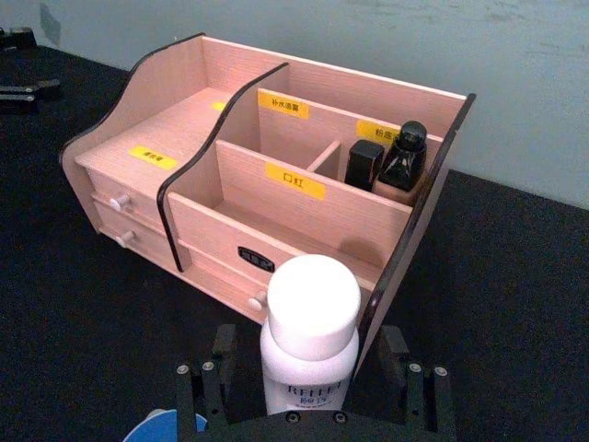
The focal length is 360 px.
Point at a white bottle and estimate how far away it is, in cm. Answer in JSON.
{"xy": [309, 333], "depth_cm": 12.5}
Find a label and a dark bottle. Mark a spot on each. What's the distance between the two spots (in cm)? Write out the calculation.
Label: at (279, 174), depth ≈ 26.7 cm
Dark bottle: at (401, 170), depth ≈ 23.5 cm
Gap in the image plane ≈ 8.1 cm
Depth gap = 26.7 - 23.5 = 3.2 cm
Distance = √(gap in the image plane² + depth gap²) = √(8.1² + 3.2²) = 8.7 cm
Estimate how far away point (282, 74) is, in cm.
33.1
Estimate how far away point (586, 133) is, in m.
0.35
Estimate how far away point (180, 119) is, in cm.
35.3
